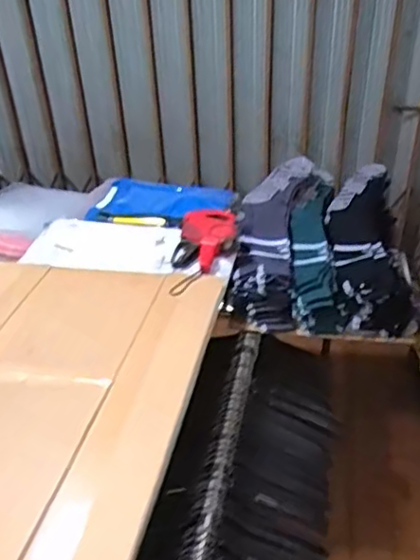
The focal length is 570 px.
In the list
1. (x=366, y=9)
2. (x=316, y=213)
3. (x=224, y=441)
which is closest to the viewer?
(x=224, y=441)

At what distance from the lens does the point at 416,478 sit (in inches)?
70.18

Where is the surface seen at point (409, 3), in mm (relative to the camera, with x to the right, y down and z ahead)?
(697, -954, 2053)

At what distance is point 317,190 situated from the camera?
1.568 metres

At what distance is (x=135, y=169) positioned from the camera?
100.27 inches

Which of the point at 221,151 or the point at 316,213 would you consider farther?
the point at 221,151

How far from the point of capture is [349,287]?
1219mm

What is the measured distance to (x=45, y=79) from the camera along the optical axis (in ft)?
8.375

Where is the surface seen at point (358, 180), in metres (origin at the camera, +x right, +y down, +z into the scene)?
(0.391, -0.256, 1.508)

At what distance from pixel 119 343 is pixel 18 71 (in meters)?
1.947

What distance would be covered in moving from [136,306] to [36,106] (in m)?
1.819

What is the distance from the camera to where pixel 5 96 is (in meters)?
2.627

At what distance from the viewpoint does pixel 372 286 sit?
3.900 feet

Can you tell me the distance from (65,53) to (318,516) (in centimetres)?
211.0

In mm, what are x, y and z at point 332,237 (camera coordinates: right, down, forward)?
(315, -105, 1471)

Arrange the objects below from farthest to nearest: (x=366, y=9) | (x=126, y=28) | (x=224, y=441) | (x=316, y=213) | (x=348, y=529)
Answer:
(x=126, y=28)
(x=366, y=9)
(x=348, y=529)
(x=316, y=213)
(x=224, y=441)

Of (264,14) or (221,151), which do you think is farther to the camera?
(221,151)

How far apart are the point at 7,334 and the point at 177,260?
391mm

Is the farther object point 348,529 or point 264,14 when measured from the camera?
point 264,14

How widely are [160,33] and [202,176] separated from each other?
0.544 m

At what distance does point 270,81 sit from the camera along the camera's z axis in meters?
2.296

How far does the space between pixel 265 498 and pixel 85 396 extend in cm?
36.6

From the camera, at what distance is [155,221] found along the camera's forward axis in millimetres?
1457
